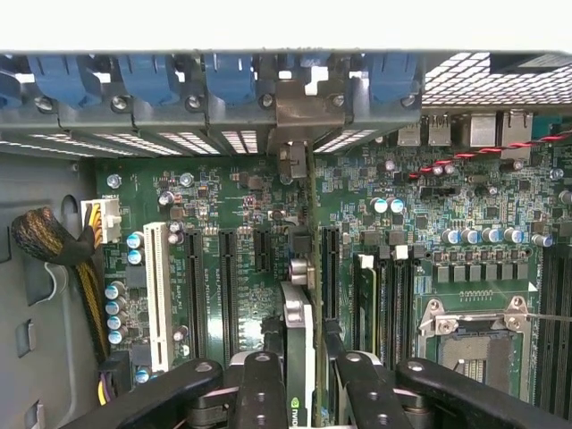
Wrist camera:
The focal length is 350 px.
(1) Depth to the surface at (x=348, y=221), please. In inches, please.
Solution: 8.5 in.
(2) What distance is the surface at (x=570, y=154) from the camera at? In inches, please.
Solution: 8.7 in.
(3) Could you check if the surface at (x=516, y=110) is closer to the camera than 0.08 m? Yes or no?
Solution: No.
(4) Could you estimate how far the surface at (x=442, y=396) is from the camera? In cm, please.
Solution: 8.7 cm.
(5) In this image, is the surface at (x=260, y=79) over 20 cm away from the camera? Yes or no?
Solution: No.
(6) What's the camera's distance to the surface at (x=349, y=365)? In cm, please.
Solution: 10.2 cm.
